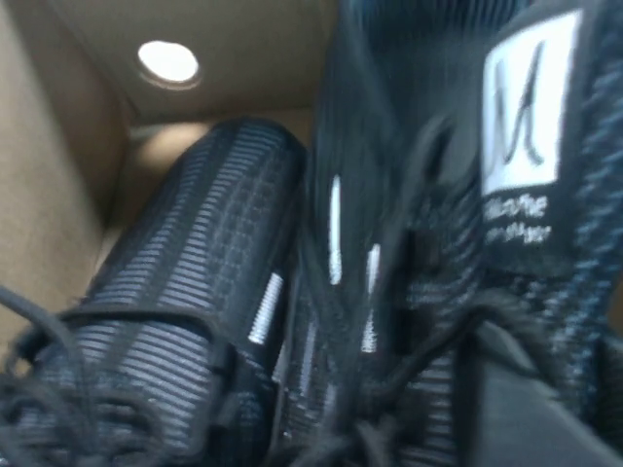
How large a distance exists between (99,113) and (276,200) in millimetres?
118

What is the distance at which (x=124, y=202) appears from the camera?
271 mm

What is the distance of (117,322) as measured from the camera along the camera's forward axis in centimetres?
15.8

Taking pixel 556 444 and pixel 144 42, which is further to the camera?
pixel 144 42

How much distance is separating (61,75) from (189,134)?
0.062 m

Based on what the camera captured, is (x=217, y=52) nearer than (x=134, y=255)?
No

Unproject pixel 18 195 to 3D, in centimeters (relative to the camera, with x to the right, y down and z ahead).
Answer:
(-10.6, -1.9, 21.7)

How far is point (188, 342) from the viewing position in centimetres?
15.3

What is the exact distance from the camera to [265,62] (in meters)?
0.243

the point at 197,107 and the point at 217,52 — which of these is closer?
the point at 217,52

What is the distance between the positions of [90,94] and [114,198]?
4.7cm

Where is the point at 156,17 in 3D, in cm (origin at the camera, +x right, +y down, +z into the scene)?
(-5.7, -8.7, 22.5)

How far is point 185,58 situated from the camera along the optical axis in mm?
246

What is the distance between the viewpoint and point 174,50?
9.54 inches

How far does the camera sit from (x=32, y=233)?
8.78 inches

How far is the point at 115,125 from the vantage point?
0.270 meters

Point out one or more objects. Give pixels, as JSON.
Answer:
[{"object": "white tongue tag", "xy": [531, 101]}]

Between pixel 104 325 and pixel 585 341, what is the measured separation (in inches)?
4.60
